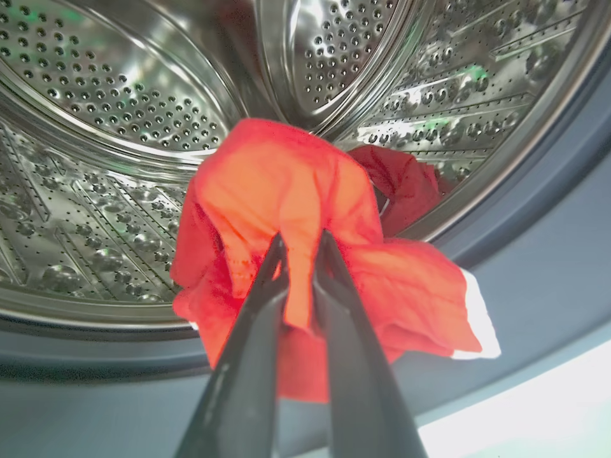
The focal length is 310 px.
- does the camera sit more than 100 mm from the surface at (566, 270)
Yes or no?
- Yes
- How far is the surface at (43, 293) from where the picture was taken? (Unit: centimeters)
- 16.4 cm
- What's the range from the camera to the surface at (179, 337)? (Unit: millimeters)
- 192 mm
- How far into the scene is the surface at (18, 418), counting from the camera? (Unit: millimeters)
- 121 mm
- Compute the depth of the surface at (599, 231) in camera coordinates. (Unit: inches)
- 5.4 in
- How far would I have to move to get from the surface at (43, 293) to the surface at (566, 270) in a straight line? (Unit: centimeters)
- 26.2 cm
